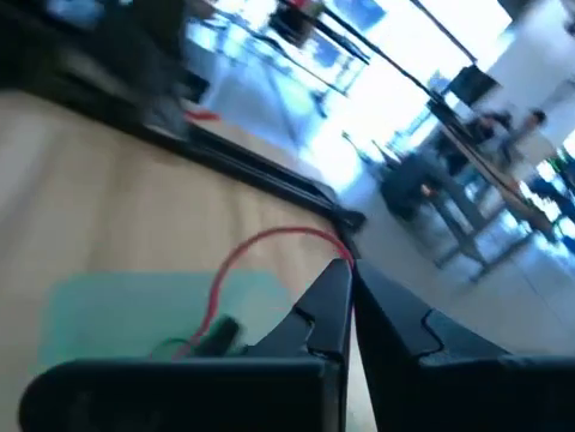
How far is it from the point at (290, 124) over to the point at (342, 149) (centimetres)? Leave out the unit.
71
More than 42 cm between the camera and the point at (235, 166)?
Yes
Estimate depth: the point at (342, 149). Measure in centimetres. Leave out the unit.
395
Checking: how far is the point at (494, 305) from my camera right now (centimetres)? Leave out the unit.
337
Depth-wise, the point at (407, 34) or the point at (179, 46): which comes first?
point at (179, 46)
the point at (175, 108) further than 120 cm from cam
No
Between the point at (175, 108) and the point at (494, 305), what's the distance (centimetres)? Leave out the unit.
359
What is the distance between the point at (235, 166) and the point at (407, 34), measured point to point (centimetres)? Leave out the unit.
412
